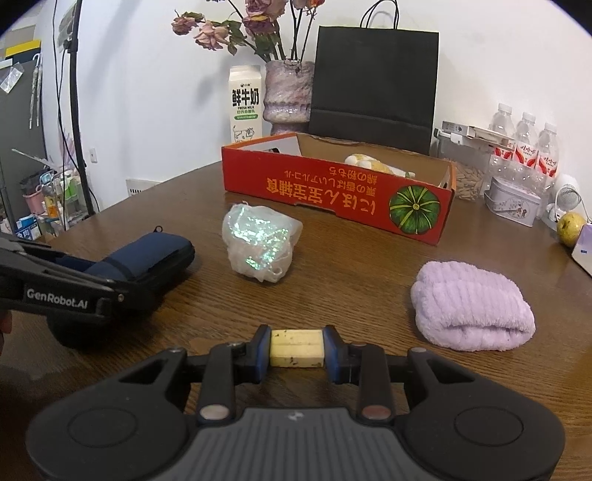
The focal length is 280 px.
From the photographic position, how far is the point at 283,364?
138mm

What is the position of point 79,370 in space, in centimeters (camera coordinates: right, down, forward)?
(-15.1, 7.2, 13.5)

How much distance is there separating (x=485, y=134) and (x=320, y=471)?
1.719ft

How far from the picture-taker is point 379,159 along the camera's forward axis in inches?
18.90

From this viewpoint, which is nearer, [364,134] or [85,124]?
[364,134]

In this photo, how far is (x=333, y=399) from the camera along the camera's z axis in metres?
0.140

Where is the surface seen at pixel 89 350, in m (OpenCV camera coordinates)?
(-0.151, 0.061, 0.151)

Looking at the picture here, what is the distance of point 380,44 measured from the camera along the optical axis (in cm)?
37.7

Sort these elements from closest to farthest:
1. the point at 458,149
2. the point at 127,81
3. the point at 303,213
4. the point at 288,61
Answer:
the point at 303,213, the point at 458,149, the point at 288,61, the point at 127,81

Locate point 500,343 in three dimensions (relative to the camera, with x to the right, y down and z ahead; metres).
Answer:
(0.147, 0.055, 0.153)

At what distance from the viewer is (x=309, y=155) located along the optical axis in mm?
550

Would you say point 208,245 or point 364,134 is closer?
point 208,245

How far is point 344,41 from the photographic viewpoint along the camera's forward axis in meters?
0.405

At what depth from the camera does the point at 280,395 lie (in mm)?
142

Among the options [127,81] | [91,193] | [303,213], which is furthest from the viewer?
[91,193]

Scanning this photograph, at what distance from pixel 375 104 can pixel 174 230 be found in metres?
0.427

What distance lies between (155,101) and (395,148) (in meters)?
0.890

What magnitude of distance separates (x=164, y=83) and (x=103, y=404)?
106.8cm

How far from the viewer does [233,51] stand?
447 millimetres

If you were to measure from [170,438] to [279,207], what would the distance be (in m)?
0.337

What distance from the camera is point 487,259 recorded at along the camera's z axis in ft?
0.904

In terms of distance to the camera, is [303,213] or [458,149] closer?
[303,213]

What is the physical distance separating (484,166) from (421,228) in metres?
0.288
